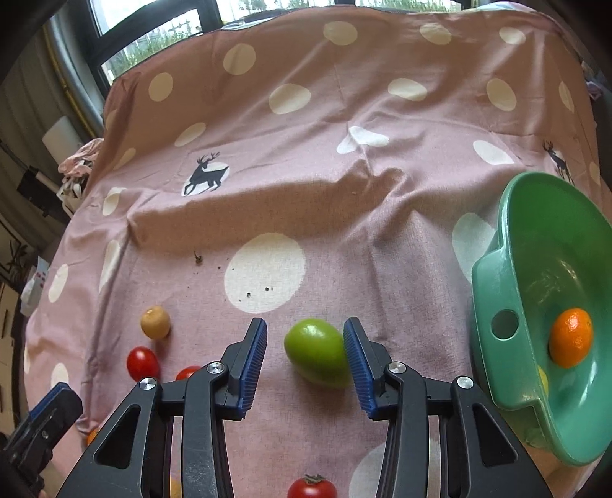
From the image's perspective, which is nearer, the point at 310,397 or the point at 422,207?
the point at 310,397

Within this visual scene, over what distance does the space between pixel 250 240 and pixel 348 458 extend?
0.613 feet

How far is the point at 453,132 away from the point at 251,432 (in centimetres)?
41.3

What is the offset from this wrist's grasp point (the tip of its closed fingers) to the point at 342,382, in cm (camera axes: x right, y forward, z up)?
(2.0, -1.0, -3.0)

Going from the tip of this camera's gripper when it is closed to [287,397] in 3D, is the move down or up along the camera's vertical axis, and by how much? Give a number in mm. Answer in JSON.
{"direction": "down", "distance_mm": 49}

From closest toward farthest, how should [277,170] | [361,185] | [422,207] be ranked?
1. [422,207]
2. [361,185]
3. [277,170]

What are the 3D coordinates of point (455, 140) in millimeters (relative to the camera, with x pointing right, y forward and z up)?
(207, 244, 168)

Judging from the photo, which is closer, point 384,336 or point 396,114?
point 384,336

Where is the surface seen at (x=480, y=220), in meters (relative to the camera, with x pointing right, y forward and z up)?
(0.163, 0.173, 0.039)

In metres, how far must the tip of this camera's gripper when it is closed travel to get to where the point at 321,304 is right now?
0.04

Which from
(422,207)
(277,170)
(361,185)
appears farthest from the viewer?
(277,170)

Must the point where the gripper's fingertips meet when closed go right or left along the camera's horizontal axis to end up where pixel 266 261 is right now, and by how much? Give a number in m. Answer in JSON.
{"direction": "left", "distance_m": 0.033}

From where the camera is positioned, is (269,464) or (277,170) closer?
(269,464)

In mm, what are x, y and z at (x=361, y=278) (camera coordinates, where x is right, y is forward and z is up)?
(39, 161, -11)

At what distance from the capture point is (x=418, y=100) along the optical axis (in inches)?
11.11

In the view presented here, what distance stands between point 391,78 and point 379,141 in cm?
21.7

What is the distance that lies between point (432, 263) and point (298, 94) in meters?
0.34

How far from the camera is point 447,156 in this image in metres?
0.23

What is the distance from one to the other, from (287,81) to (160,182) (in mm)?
267

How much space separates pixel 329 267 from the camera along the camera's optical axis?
179 millimetres

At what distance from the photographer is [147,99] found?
0.35 metres

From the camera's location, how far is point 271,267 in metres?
0.19

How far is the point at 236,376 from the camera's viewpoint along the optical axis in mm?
75

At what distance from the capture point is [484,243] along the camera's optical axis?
0.16m

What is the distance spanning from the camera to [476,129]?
25.7cm

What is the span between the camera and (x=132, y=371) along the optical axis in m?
0.13

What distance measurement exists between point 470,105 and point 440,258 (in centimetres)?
36.3
